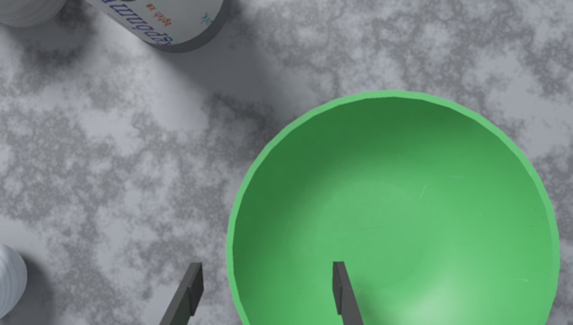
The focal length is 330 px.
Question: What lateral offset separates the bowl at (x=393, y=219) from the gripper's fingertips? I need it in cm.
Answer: Right: 7 centimeters.

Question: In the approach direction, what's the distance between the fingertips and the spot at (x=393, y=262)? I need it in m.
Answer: 0.02 meters.

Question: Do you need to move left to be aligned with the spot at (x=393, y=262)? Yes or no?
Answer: No.

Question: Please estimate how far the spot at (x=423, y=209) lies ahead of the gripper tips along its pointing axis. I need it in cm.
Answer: 3 centimeters.

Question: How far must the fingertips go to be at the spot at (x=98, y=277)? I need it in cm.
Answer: 11 centimeters.

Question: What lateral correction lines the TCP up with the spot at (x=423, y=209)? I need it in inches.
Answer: Right: 3 inches.

